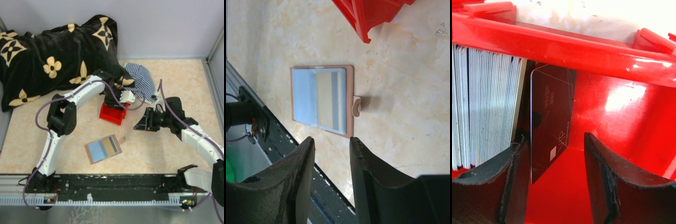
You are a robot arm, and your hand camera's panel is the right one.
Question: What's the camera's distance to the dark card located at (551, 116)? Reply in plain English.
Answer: Estimated at 12.7 centimeters.

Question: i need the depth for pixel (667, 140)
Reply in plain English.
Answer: It's roughly 13.3 centimeters from the lens.

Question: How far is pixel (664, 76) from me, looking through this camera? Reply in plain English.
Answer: Looks like 8.1 centimeters.

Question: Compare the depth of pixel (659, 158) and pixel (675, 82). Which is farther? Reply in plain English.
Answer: Pixel (659, 158), I'd say.

